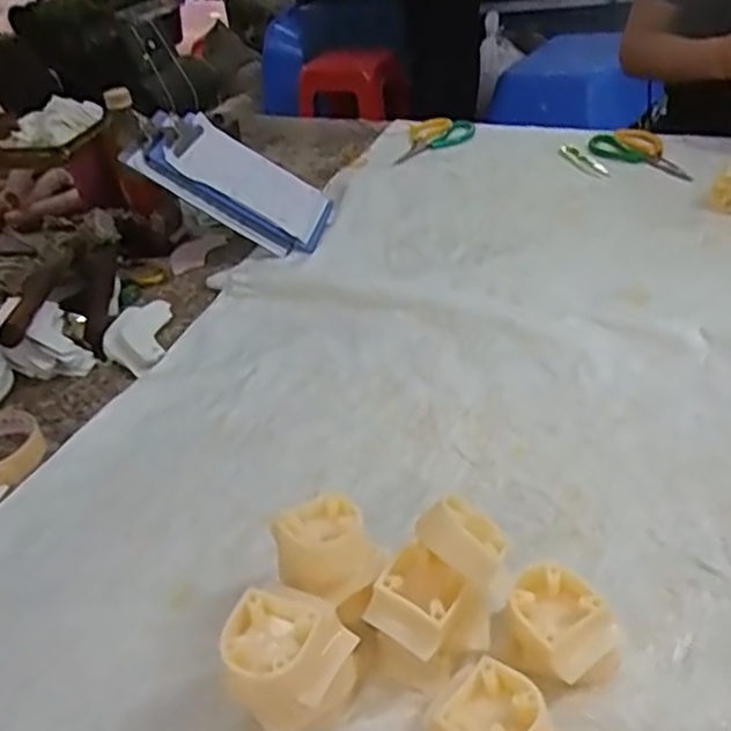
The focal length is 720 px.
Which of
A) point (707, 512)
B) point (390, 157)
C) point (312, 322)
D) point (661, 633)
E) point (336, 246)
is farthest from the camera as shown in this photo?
point (390, 157)

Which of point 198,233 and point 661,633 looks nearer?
point 661,633

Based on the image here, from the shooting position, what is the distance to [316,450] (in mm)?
581

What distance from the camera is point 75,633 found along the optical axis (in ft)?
1.50

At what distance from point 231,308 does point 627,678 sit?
1.756ft

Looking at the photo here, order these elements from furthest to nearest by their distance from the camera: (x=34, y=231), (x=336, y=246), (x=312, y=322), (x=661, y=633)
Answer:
(x=34, y=231) > (x=336, y=246) > (x=312, y=322) > (x=661, y=633)

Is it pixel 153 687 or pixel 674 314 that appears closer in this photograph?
pixel 153 687

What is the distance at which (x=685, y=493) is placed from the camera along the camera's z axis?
0.51 meters

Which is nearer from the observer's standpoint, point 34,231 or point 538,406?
point 538,406

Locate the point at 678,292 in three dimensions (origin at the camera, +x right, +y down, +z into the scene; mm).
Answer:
(314, -74, 718)

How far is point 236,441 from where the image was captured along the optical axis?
603 mm

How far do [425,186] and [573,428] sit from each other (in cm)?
56.0

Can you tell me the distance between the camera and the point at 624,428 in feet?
1.90

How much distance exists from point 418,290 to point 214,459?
306 mm

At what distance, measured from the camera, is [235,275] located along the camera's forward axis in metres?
0.83

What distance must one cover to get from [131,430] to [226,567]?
174mm

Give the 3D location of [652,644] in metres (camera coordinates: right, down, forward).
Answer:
(0.167, 0.163, 0.416)

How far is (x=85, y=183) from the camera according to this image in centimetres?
94.1

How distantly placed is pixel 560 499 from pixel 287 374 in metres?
0.28

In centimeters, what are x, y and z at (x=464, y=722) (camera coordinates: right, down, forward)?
(4.9, 17.8, 35.6)

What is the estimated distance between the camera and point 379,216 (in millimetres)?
956

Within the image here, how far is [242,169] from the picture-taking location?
0.95 m

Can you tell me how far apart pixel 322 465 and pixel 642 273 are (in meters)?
0.42
